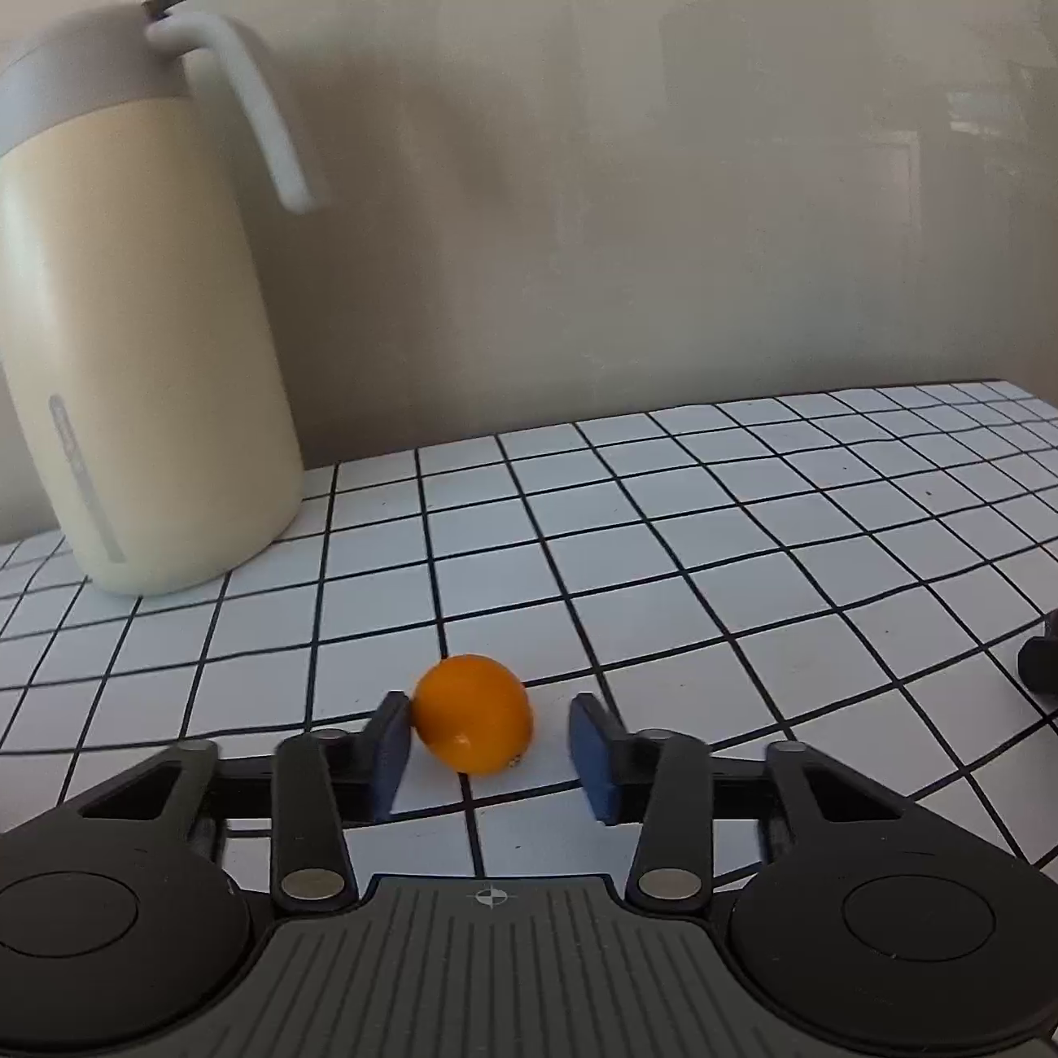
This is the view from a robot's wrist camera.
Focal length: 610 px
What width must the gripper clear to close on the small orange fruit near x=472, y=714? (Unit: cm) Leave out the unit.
3.2
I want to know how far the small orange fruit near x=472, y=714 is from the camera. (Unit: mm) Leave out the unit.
144
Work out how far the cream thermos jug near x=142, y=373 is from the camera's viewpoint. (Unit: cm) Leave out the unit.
20.5
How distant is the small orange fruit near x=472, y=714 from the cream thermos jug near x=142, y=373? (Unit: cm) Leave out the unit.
18.5
